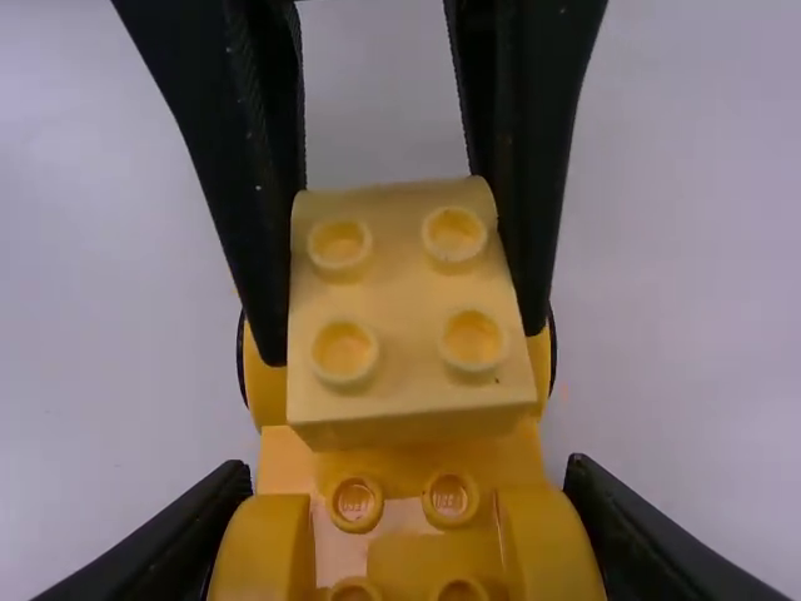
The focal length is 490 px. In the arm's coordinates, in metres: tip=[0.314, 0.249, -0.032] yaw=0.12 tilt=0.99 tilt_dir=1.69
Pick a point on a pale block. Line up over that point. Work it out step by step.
Pale block: at (407, 301)
Where the gripper would land: (405, 486)
Offset right in the image ≈ 0.001 m
Offset up in the image ≈ 0.020 m
Image right, in the arm's axes = (cos(yaw), sin(yaw)) = (cos(0.12), sin(0.12)) = (0.993, 0.120)
Image up, in the arm's axes = (-sin(yaw), cos(yaw)) = (-0.120, 0.993)
Move = offset right · image right + offset up · image up = 0.001 · (0.993, 0.120) + 0.020 · (-0.120, 0.993) = (-0.001, 0.020) m
Goal = tip + move = (0.314, 0.249) + (-0.001, 0.020) = (0.313, 0.269) m
Distance to move = √((-0.001)² + 0.020²) = 0.02002 m
Lined up before the move (within 0.02 m)? 0.02002 ≥ 0.02, so no
